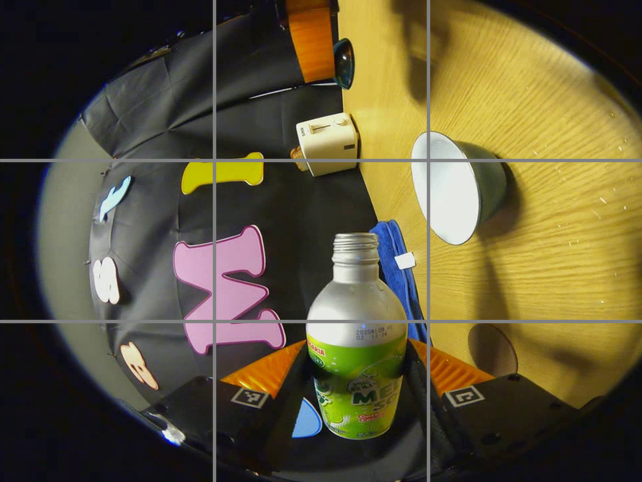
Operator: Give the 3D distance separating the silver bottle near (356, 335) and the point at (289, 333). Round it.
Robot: 15 inches
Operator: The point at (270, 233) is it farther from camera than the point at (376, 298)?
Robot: yes
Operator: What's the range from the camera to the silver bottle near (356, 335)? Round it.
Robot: 3 inches
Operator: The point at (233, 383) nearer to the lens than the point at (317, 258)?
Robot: yes
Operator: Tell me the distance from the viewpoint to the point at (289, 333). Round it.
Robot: 16 inches
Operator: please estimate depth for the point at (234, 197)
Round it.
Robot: 21 inches
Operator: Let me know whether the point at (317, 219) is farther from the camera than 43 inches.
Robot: no
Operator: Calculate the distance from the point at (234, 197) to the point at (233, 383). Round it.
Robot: 21 inches
